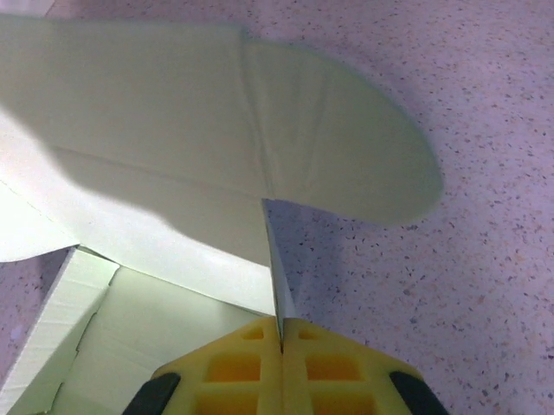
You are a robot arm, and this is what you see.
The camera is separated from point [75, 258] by twenty centimetres.
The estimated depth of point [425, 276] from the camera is twenty-two centimetres.
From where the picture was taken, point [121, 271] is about twenty-four centimetres away.
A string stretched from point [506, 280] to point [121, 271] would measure twenty-five centimetres.
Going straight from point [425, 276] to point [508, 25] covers twenty-four centimetres.
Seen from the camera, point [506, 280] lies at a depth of twenty-one centimetres.
